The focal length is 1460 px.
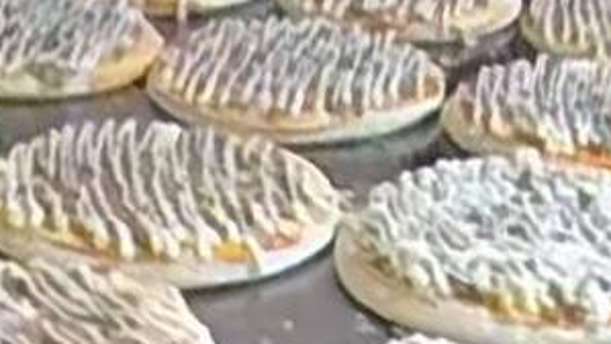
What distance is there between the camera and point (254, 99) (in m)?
0.96

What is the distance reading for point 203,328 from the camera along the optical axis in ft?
2.23

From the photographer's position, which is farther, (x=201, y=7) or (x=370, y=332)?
(x=201, y=7)

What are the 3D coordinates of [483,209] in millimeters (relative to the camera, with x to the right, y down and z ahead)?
(99, 21, 808)

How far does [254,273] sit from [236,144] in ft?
0.50

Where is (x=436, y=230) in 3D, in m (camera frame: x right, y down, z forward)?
(0.071, 0.031, 0.786)

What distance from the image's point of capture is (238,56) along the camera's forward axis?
39.84 inches

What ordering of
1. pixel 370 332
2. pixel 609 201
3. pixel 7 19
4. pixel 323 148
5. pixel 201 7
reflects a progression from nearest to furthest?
pixel 370 332, pixel 609 201, pixel 323 148, pixel 7 19, pixel 201 7

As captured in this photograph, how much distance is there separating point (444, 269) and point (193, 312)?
130 mm

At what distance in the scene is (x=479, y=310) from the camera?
2.340 feet

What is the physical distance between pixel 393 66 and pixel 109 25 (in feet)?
0.69

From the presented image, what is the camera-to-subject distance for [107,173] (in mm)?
836

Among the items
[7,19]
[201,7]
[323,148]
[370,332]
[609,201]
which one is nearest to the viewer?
[370,332]

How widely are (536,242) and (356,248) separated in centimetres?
9.6

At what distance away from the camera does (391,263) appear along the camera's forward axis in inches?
29.41

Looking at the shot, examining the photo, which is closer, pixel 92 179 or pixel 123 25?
pixel 92 179

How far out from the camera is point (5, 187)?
32.26 inches

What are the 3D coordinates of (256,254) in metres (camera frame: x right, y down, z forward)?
(-0.026, 0.043, 0.766)

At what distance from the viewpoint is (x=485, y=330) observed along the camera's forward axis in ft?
2.33

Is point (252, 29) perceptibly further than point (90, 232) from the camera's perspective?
Yes

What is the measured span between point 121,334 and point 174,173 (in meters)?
0.19

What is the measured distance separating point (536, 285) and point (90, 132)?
1.010ft

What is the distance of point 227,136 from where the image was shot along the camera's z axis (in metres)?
0.92
